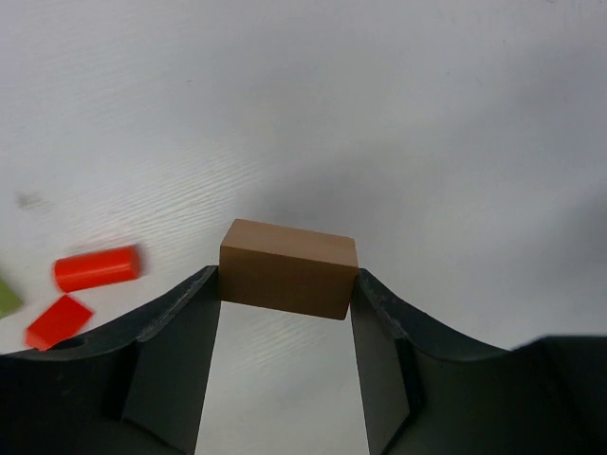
To grasp the red cylinder, the gripper must open about 0.024 m.
The distance separating the red cylinder at [96, 269] and the tan block at [277, 267] is roughly 0.171 m.
In this image, the depth of the red cylinder is roughly 0.249 m.
Measured from the camera, the tan block at [277, 267] is 0.138 m away.
